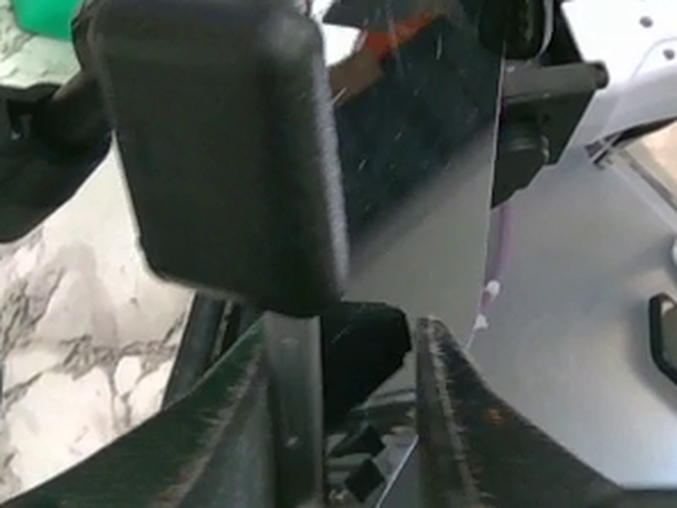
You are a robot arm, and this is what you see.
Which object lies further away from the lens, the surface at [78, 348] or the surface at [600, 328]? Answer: the surface at [600, 328]
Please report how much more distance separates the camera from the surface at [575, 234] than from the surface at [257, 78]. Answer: approx. 22.9 inches
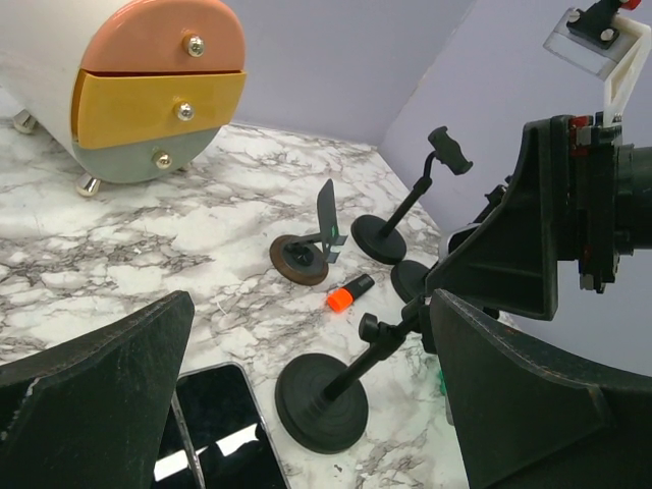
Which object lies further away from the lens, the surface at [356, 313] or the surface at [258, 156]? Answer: the surface at [258, 156]
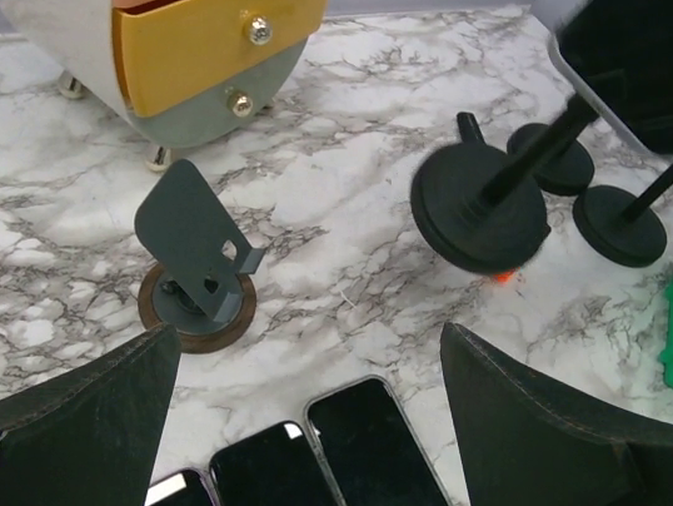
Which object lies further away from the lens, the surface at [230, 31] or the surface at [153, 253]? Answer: the surface at [230, 31]
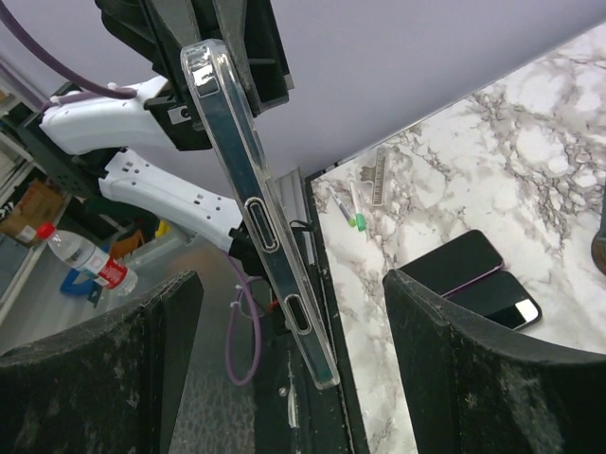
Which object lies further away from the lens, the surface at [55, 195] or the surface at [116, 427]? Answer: the surface at [55, 195]
